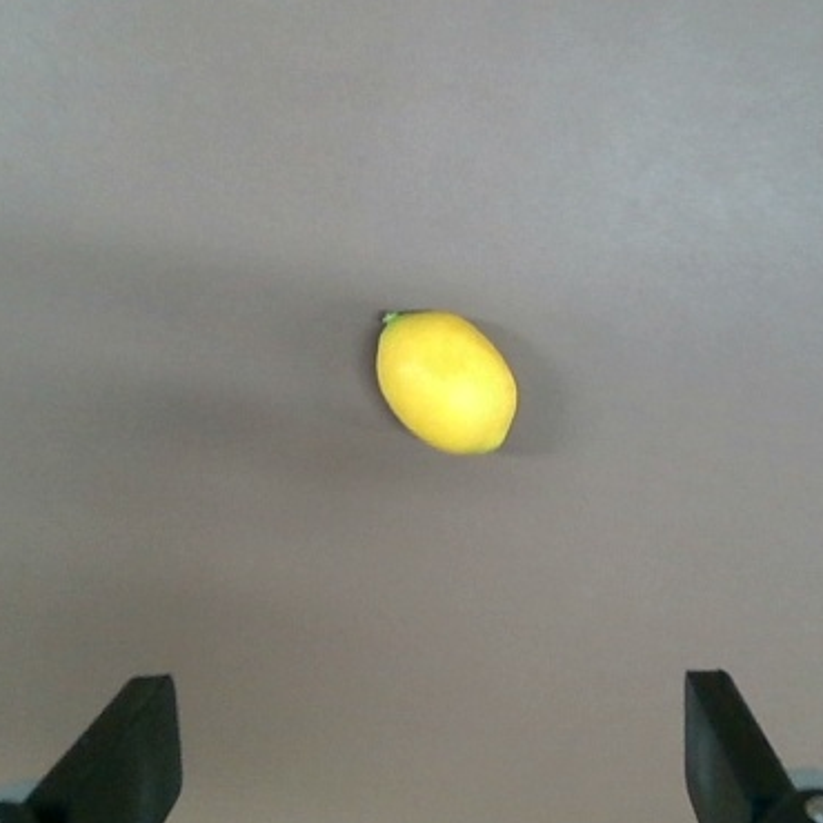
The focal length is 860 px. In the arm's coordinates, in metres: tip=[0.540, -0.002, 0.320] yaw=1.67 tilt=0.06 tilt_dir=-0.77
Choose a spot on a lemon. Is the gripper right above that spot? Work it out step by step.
Lemon: at (448, 383)
Going straight down, the gripper lands at: (490, 404)
Offset right in the image: about -0.020 m
Offset up in the image: about 0.011 m
Image right, in the arm's axes = (cos(yaw), sin(yaw)) = (cos(1.67), sin(1.67)) = (-0.099, 0.995)
Image up, in the arm's axes = (-sin(yaw), cos(yaw)) = (-0.995, -0.099)
Move = offset right * image right + offset up * image up = -0.020 * (-0.099, 0.995) + 0.011 * (-0.995, -0.099) = (-0.009, -0.021) m
Target = tip + move = (0.540, -0.002) + (-0.009, -0.021) = (0.531, -0.023) m
Length of the move = sqrt((-0.009)^2 + (-0.021)^2) = 0.023 m
Lined up (within 0.02 m)? 0.023 >= 0.02, so no
